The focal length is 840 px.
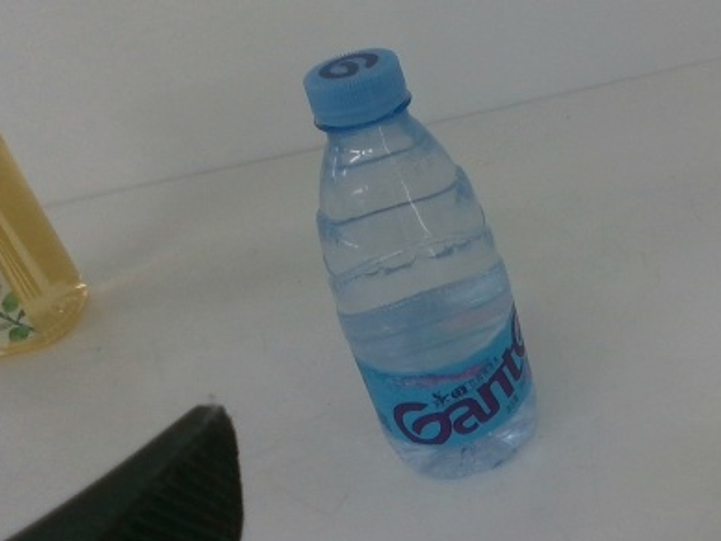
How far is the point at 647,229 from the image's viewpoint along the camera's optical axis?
1.435ft

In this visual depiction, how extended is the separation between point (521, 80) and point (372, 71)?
0.39 meters

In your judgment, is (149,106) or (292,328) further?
(149,106)

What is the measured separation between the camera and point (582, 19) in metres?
0.59

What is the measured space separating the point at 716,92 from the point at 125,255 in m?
0.42

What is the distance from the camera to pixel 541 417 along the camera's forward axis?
0.34 m

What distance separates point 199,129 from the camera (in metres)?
0.66

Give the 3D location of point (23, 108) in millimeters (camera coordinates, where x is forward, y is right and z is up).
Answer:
(659, -253, 122)

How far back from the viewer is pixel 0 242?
1.554 feet

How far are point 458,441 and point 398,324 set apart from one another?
55 mm

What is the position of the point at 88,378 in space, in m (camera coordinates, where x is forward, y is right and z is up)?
(0.464, -0.144, -0.057)

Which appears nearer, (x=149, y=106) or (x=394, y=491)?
(x=394, y=491)

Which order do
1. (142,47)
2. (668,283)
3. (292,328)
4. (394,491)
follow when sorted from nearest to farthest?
1. (394,491)
2. (668,283)
3. (292,328)
4. (142,47)

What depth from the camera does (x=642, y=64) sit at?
0.60 m

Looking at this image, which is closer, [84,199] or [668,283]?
[668,283]

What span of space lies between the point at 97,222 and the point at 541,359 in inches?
15.54

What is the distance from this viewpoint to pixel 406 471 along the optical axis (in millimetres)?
340

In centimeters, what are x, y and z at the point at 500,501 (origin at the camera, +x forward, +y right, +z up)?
(31.2, 5.2, -8.6)

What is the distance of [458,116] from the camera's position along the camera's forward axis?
638mm

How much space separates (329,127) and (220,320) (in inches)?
9.32

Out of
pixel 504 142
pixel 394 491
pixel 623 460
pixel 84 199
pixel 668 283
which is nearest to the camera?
pixel 623 460

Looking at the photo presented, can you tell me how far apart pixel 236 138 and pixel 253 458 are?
34.7cm

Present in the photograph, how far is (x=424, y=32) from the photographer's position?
23.71 inches
